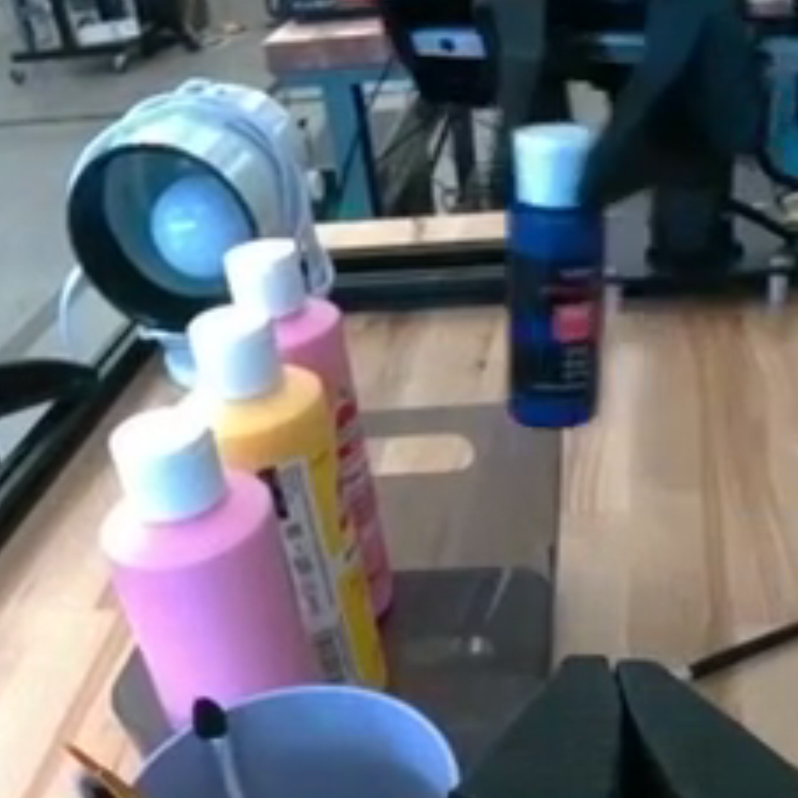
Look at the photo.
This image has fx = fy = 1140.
(1) If the image were flipped left-to-right, on which side of the small blue bottle at <554, 281> would the yellow bottle at <267, 407> be, right or left?
Solution: Right.
(2) Between the yellow bottle at <267, 407> and the small blue bottle at <554, 281>, which would min() with key set to pixel x return, the yellow bottle at <267, 407> or the small blue bottle at <554, 281>?
Solution: The yellow bottle.
(3) Tearing strips off a print of this image starting at its bottom, which of the yellow bottle at <267, 407> or the small blue bottle at <554, 281> is torn away first?
Solution: The yellow bottle.
